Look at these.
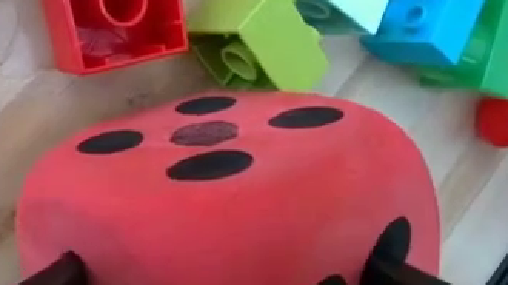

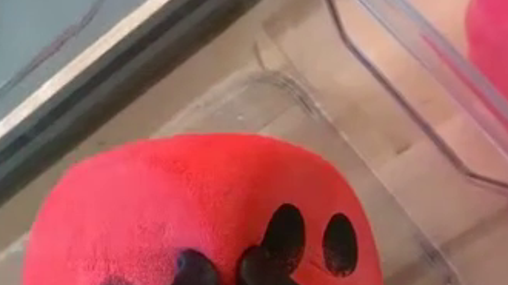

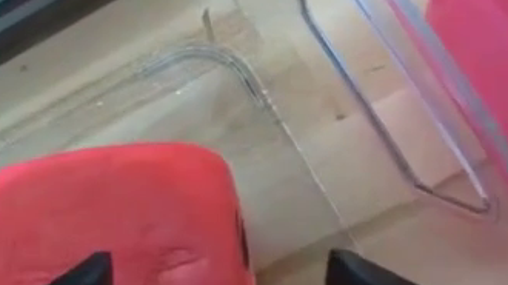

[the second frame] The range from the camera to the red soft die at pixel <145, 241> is 0.104 m.
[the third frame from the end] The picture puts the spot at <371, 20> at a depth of 0.164 m.
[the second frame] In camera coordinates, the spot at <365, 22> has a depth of 0.231 m.
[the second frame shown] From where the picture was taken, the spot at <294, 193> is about 0.118 m away.
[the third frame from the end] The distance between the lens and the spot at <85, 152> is 0.108 m.
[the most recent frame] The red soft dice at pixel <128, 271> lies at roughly 0.109 m from the camera.
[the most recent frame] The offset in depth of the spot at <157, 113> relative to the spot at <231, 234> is 0.090 m.
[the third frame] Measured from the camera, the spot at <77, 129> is 0.203 m away.
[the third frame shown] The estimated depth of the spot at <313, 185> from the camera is 0.194 m.
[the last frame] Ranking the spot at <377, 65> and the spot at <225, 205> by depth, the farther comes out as the spot at <377, 65>.
